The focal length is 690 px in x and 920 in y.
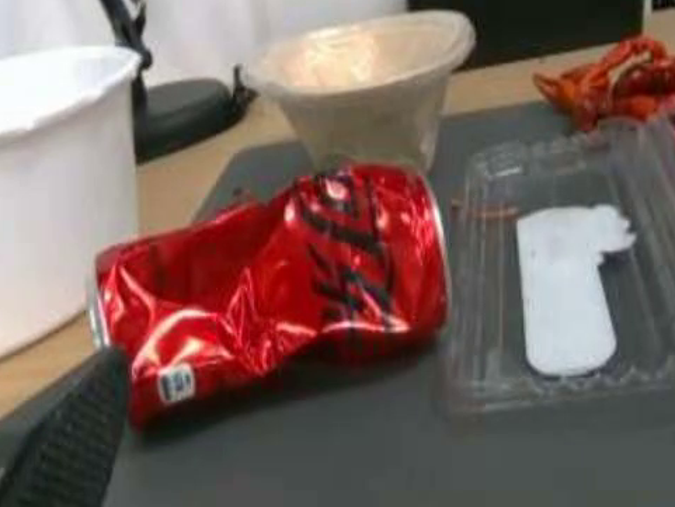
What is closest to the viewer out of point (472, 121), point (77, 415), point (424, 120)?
point (77, 415)

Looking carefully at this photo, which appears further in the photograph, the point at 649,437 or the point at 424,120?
the point at 424,120

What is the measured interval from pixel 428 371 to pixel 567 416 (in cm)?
5.8

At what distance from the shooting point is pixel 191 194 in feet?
1.725

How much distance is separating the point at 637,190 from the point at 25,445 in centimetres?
32.6

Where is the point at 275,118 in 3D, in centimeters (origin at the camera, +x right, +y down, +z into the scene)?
(-5.8, -9.6, 66.1)

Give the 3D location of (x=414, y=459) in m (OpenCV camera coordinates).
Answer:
(0.027, 0.054, 0.236)

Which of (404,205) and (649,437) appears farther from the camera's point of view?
(404,205)

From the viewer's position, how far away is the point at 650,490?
0.205m

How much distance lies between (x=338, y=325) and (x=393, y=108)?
144mm

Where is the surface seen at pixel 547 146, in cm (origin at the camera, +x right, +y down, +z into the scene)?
(12.5, -4.7, 40.9)

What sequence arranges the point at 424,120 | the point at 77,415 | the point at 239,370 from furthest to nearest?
the point at 424,120 → the point at 239,370 → the point at 77,415

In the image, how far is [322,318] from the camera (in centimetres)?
26.8

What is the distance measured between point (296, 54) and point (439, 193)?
16.6 centimetres

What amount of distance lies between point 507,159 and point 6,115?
0.346m

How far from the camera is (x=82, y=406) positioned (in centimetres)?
10.2

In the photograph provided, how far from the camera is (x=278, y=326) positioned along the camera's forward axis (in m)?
0.269

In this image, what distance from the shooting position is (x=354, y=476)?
0.235 metres

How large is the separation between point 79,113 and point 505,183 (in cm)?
23.5

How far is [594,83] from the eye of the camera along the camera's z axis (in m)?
0.471

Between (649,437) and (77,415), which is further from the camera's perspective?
(649,437)

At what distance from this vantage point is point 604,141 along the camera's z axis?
1.295ft

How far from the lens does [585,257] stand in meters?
0.316
